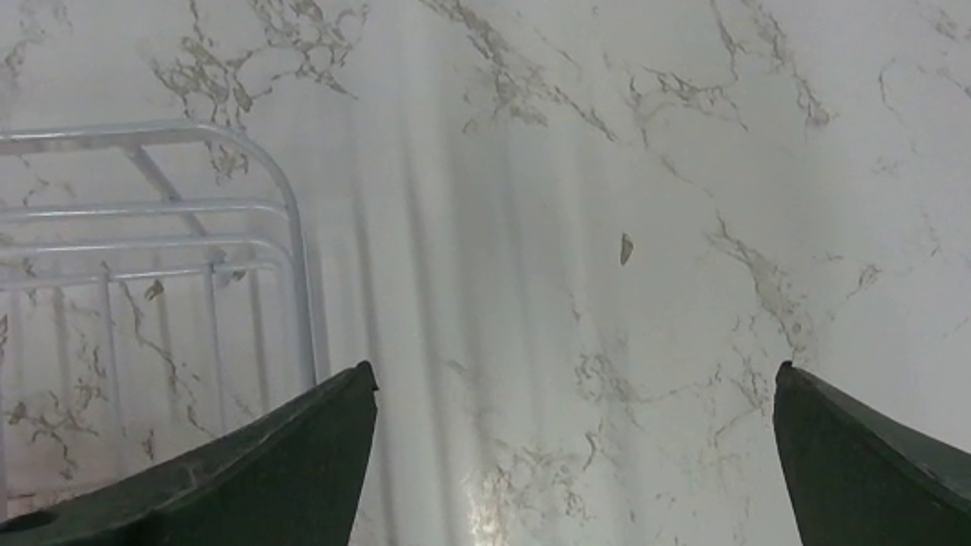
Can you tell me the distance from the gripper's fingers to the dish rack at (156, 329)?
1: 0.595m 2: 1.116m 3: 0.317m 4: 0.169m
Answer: 4: 0.169m
